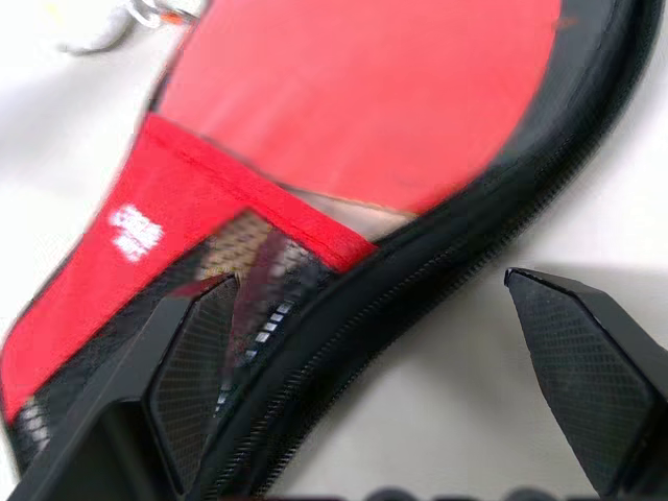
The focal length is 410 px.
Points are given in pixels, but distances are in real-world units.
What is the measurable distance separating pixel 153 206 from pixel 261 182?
45 mm

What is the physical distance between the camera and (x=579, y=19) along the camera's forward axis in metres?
0.112

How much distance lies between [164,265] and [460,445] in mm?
103

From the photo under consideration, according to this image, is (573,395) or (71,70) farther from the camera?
(71,70)

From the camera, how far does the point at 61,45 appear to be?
269 millimetres

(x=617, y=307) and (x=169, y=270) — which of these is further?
(x=169, y=270)

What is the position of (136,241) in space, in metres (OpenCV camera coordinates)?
(-0.068, -0.003, 0.145)

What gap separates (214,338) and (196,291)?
0.036 ft

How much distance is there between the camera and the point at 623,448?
0.208 feet

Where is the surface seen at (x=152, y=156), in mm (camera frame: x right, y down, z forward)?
(-68, -36, 158)

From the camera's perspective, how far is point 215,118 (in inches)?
6.31

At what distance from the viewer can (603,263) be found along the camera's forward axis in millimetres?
106

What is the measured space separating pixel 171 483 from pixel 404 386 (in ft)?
0.215

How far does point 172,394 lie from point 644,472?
0.237ft

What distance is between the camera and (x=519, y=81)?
0.369 feet

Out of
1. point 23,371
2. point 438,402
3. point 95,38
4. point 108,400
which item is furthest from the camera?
point 95,38

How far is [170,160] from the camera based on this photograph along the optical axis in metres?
0.153

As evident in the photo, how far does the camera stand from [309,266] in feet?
0.373

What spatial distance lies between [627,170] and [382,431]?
0.318ft

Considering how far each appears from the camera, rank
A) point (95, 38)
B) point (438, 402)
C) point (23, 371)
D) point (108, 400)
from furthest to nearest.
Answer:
point (95, 38), point (23, 371), point (438, 402), point (108, 400)

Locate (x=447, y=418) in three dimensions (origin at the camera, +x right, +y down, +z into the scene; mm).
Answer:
(30, 43, 105)

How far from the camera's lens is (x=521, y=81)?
112 mm
